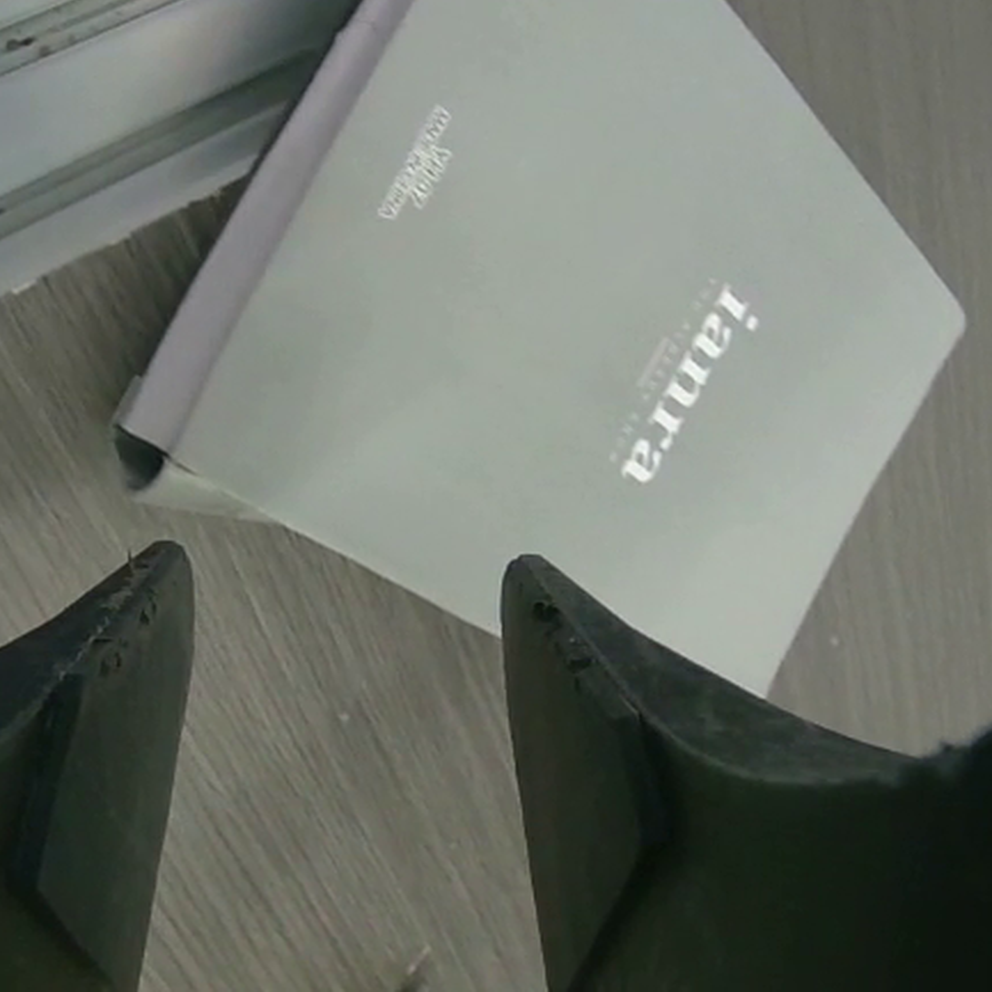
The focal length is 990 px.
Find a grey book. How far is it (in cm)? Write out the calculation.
Pixel: (564, 328)
Edges: (419, 592), (733, 14)
Size in the image = √((733 − 419)² + (592 − 14)²) = 658 px
Real size ≈ 15.8 cm
Depth = focal length × real size / size in the image = 990 × 15.8 / 658 = 23.8 cm
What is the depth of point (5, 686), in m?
0.09
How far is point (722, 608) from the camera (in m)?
0.29
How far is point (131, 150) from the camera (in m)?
0.22
